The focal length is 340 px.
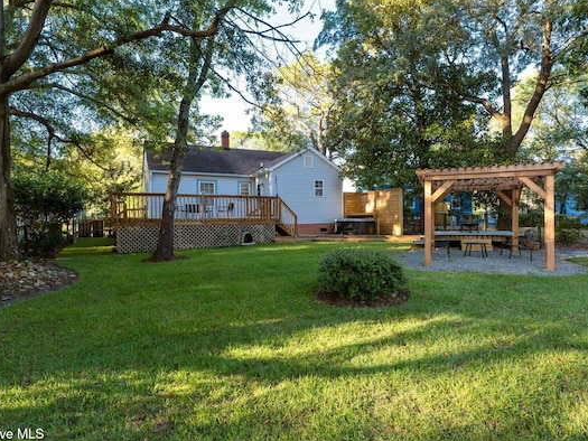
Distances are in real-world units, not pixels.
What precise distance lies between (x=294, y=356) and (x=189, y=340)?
117cm

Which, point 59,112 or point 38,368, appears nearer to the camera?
point 38,368

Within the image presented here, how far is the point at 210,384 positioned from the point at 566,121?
110 ft

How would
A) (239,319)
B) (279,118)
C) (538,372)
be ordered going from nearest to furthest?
(538,372), (239,319), (279,118)

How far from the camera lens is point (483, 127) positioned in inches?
543

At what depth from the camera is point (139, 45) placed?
25.7 feet

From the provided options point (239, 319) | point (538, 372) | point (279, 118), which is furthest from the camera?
point (279, 118)

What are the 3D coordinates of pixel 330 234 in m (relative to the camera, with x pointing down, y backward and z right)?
(0.76, -18.66, 2.06)

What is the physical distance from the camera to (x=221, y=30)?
722 centimetres

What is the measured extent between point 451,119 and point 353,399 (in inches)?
591

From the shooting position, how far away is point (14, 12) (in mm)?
9071

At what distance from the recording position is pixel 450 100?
1443cm

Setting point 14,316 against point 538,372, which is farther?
point 14,316

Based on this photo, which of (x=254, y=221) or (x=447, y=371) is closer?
(x=447, y=371)

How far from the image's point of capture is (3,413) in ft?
7.72

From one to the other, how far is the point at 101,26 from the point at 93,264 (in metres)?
6.11

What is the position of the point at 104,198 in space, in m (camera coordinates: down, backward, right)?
(-1.80, -27.85, -15.39)

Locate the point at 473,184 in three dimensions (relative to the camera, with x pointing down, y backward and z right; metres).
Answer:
(-0.99, -9.08, 4.87)

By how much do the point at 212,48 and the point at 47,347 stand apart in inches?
263

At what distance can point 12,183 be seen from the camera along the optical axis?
34.5 feet

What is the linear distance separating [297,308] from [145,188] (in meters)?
17.9

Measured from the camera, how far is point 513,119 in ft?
93.3

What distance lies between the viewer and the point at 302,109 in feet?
79.4
